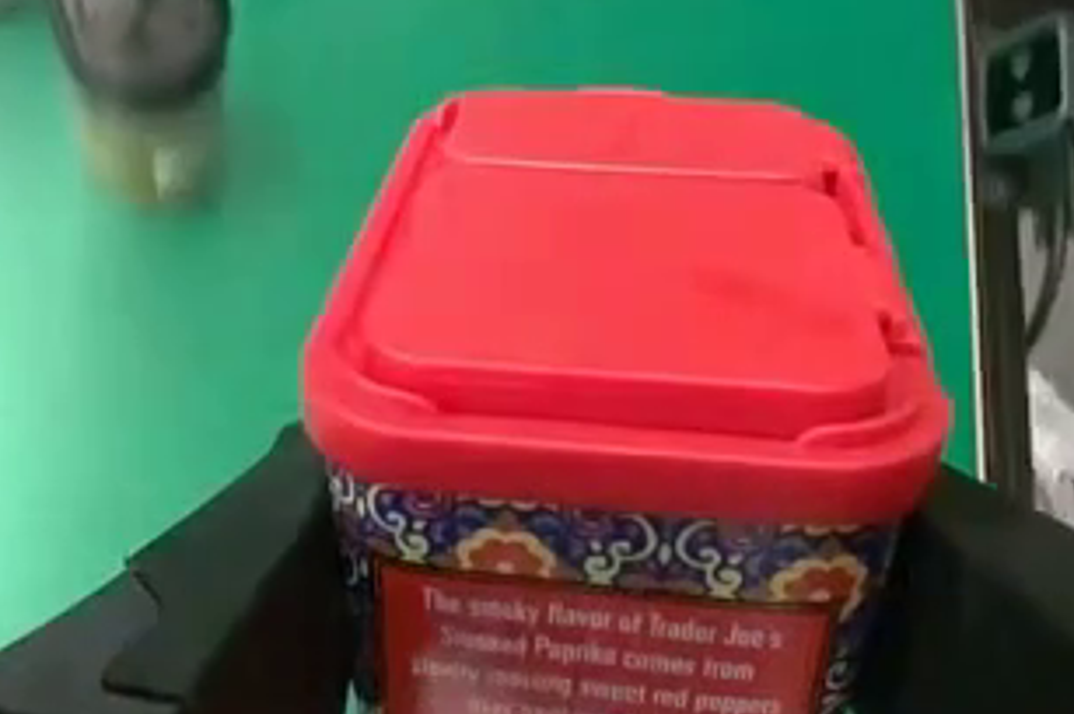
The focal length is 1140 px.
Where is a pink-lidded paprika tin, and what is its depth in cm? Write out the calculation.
Pixel: (624, 400)
Edge pixels: (334, 497), (918, 497)
Apparent span = 918 − 334 = 584 px
Actual span ≈ 4.0 cm
Distance from the camera = focal length × actual span ÷ apparent span = 1140 × 4.0 ÷ 584 = 7.8 cm
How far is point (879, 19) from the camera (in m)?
0.476
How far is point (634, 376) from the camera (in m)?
0.078
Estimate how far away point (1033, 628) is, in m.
0.067
